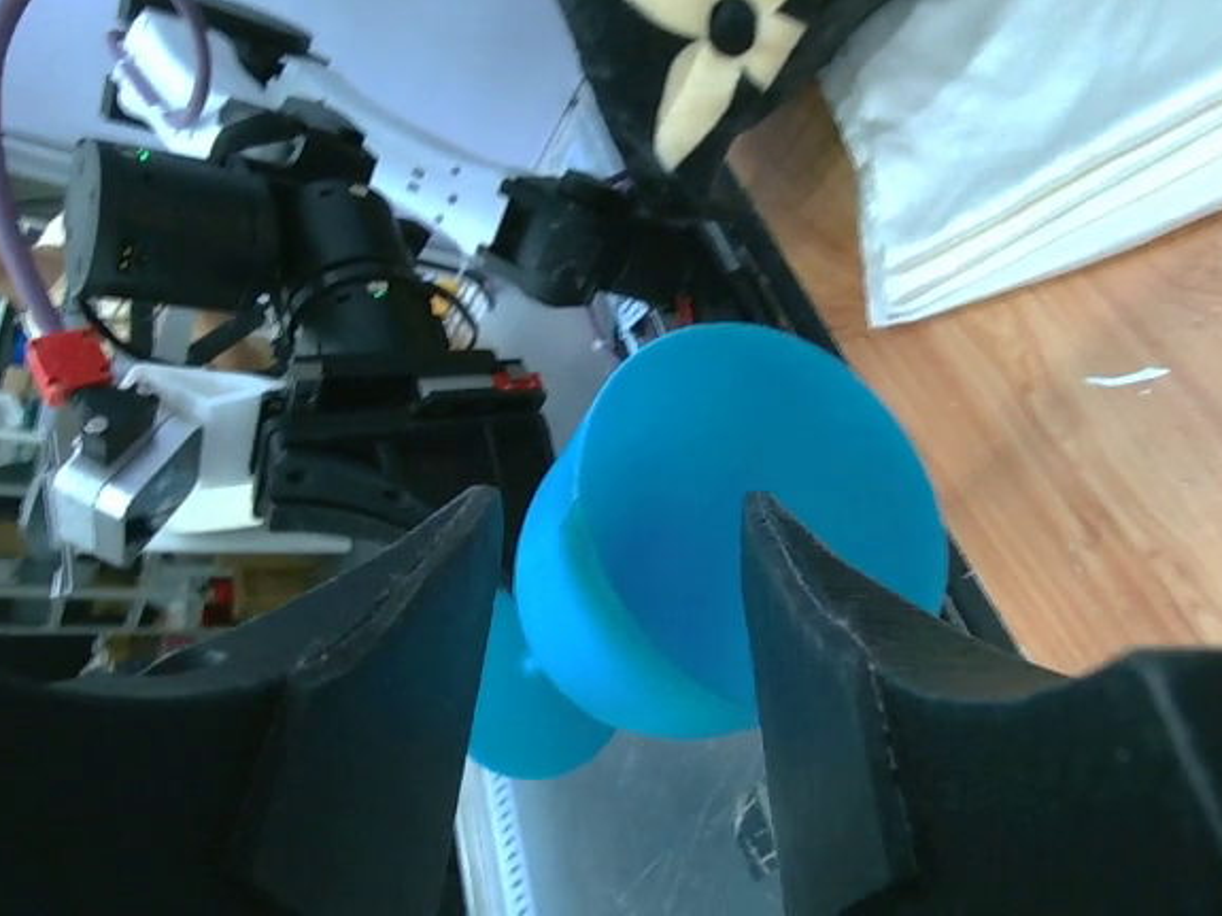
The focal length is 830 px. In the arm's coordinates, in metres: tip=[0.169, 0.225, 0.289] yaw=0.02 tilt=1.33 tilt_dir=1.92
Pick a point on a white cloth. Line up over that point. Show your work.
White cloth: pixel (1112, 66)
Where the gripper would land: (654, 513)
Gap right in the picture ~ 0.003 m
Gap up in the picture ~ 0.223 m
Picture right, in the arm's axes = (cos(yaw), sin(yaw)) = (cos(0.02), sin(0.02)) = (1.000, 0.020)
Picture up, in the arm's axes = (-sin(yaw), cos(yaw)) = (-0.020, 1.000)
Move = gap right * picture right + gap up * picture up = 0.003 * (1.000, 0.020) + 0.223 * (-0.020, 1.000) = (-0.001, 0.223) m
Goal = tip + move = (0.169, 0.225) + (-0.001, 0.223) = (0.168, 0.448) m
Length of the move = sqrt((-0.001)**2 + 0.223**2) = 0.223 m
Already lined up (within 0.02 m)? 0.223 >= 0.02, so no
